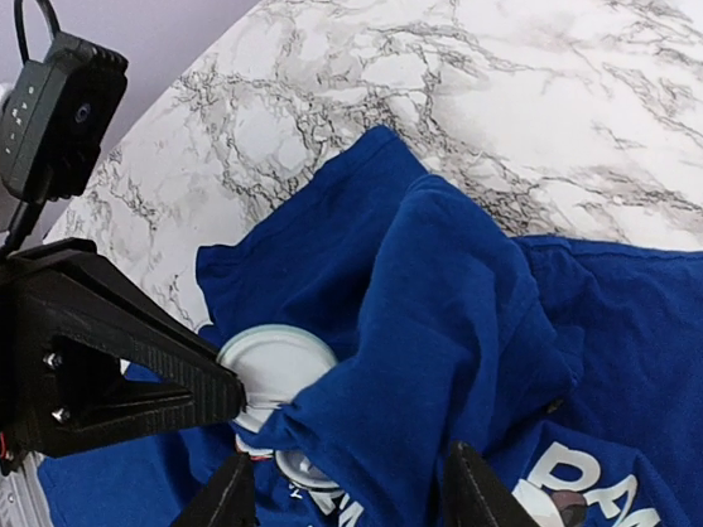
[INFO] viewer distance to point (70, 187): 5.0 in
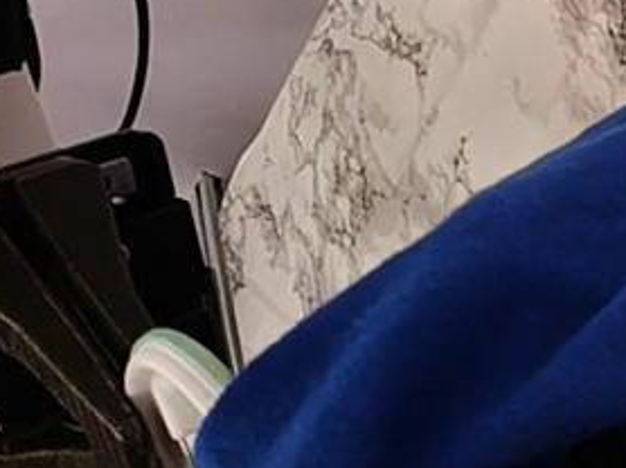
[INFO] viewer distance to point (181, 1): 23.7 in
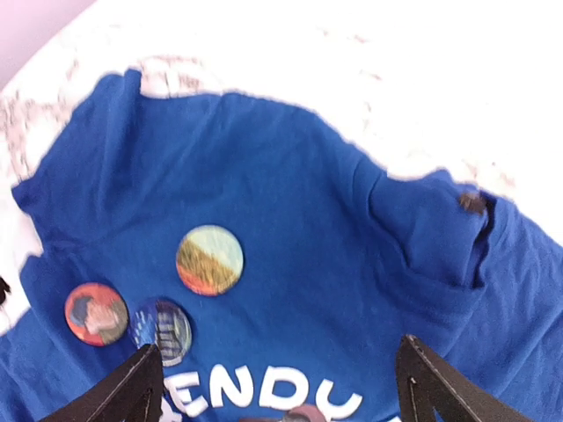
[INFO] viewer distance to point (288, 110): 8.6 in
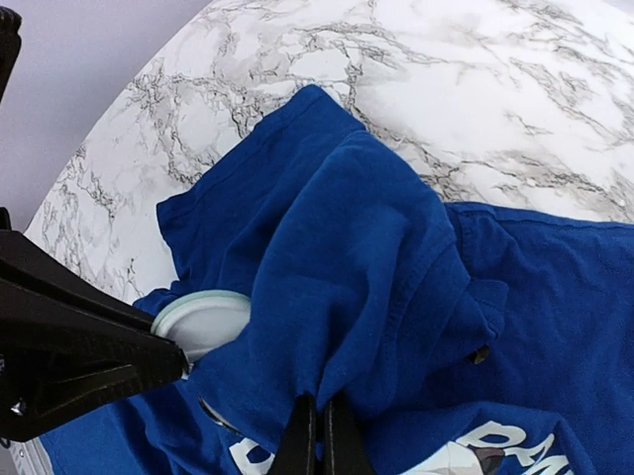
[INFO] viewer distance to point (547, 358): 5.5 in
